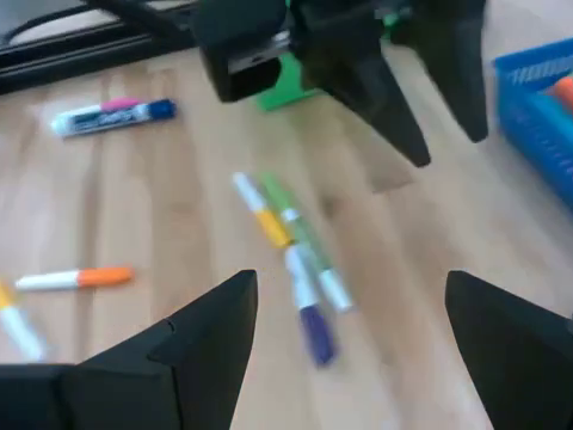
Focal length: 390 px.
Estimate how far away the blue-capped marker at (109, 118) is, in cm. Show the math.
Actual size ≈ 12.5 cm
Endpoints: (51, 127), (176, 109)
Size in the image = √((176 - 51)² + (127 - 109)²) = 126 px
Depth = focal length · actual size / size in the image = 390 · 12.5 / 126 = 38.7 cm
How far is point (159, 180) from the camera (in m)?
0.339
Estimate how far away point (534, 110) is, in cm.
28.5
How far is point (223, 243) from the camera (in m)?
0.294
